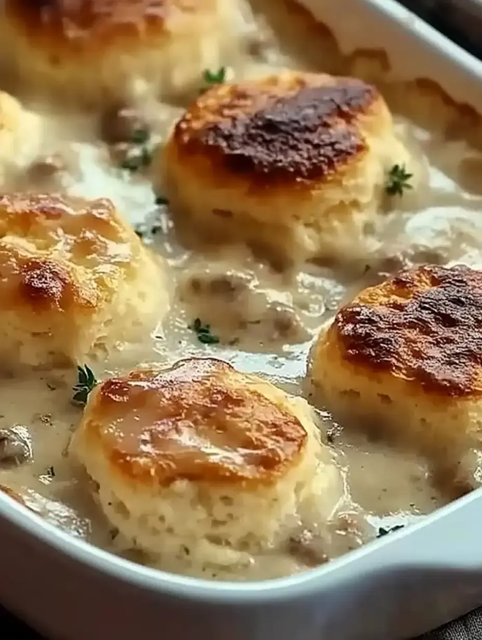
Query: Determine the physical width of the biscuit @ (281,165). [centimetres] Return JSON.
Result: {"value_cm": 7.2}
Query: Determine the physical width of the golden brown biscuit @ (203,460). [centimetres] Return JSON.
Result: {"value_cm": 6.5}
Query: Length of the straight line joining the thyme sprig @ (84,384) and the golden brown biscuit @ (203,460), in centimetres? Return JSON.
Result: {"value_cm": 5.8}
